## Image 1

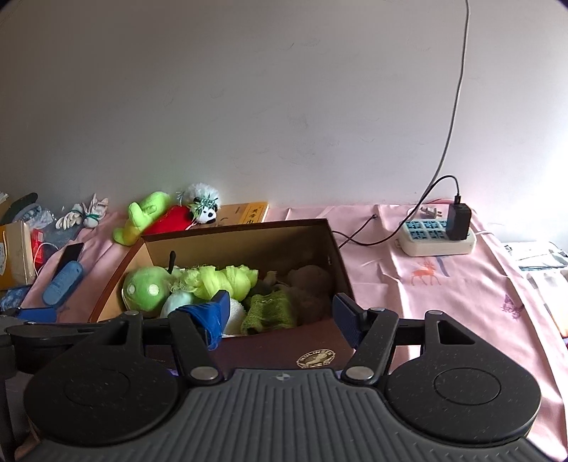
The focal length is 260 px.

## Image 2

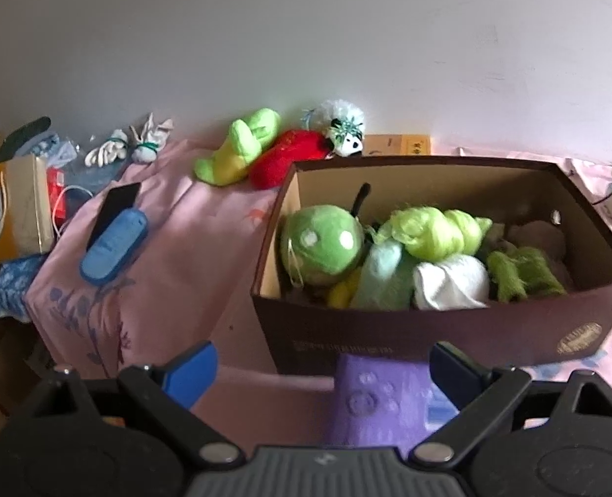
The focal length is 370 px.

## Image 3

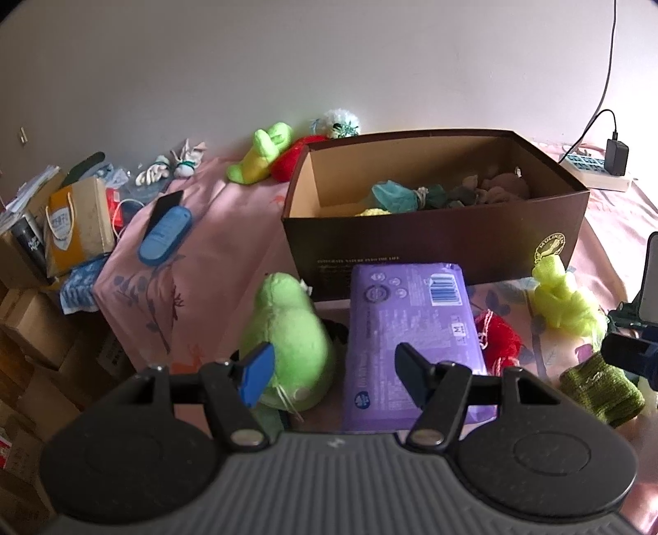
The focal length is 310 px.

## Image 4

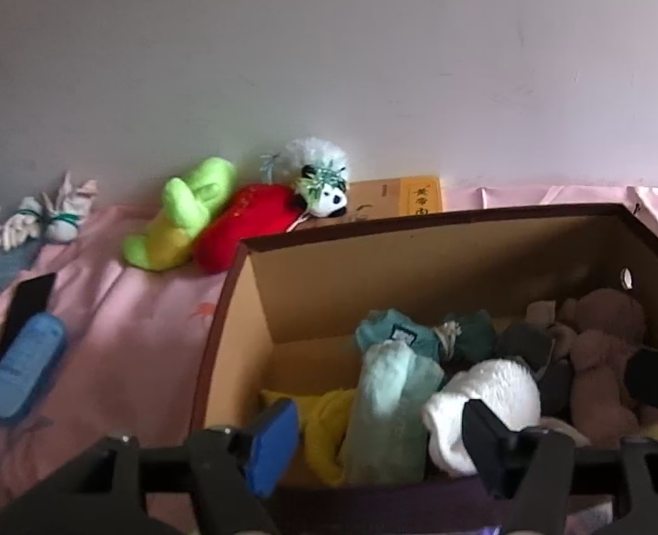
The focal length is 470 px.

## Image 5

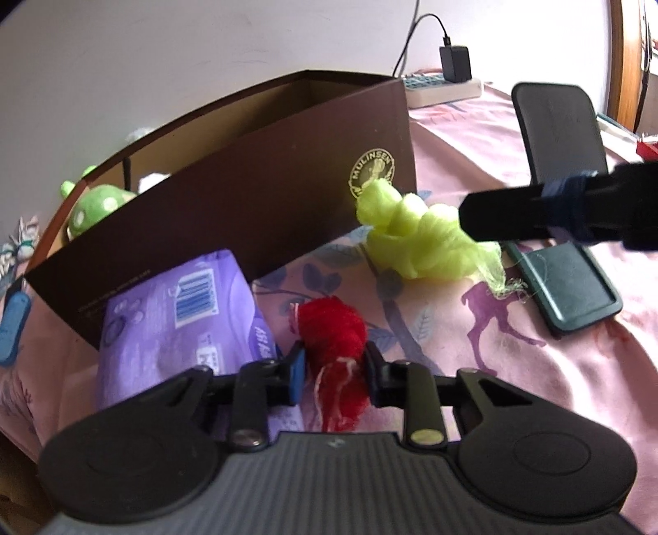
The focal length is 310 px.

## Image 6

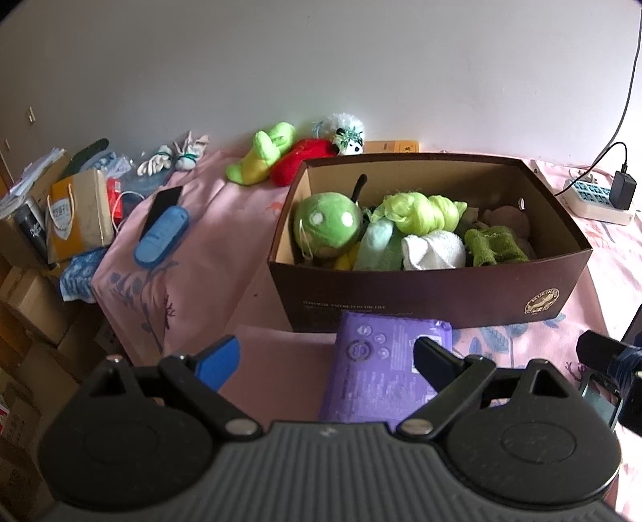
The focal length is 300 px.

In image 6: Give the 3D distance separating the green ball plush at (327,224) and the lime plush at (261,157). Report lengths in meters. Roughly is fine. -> They're about 0.34 meters apart.
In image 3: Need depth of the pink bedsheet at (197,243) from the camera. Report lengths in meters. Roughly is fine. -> I'd say 0.48 meters.
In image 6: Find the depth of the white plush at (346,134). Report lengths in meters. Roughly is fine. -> Estimated at 0.59 meters.
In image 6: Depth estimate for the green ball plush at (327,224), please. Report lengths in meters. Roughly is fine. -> That's 0.31 meters.
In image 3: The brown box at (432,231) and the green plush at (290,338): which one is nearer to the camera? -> The green plush is the nearer one.
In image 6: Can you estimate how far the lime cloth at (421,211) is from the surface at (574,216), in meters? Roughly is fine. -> About 0.37 meters.
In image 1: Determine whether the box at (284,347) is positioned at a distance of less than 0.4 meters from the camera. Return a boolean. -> true
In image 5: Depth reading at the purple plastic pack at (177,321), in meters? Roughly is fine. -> Approximately 0.14 meters.
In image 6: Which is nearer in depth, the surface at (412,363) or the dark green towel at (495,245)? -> Closer: the surface at (412,363)
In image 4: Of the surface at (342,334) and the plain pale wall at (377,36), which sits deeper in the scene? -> The plain pale wall at (377,36) is further.
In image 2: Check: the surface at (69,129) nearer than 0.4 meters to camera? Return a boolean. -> false
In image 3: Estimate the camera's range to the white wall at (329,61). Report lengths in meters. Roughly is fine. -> Close to 0.58 meters.
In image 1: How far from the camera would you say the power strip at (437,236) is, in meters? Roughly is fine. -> I'd estimate 0.47 meters.
